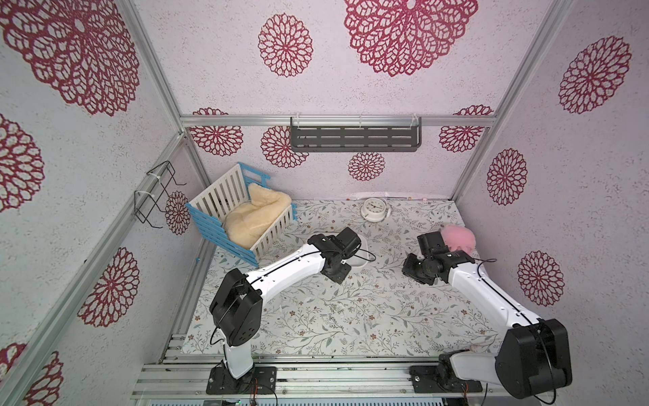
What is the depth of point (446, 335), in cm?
84.2
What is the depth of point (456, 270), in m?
0.57
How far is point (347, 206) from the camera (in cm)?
121.9
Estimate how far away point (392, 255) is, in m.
1.04
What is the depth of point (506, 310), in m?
0.47
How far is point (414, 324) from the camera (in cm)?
86.2
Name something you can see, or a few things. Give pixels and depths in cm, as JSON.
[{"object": "white alarm clock", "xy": [374, 209], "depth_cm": 115.0}, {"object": "cream plush cloth", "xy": [265, 204], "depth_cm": 111.8}]
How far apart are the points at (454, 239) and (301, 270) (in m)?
0.70
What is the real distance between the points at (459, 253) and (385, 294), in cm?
38.1
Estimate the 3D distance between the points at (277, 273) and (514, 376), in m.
0.46
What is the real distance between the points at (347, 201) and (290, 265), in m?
0.78
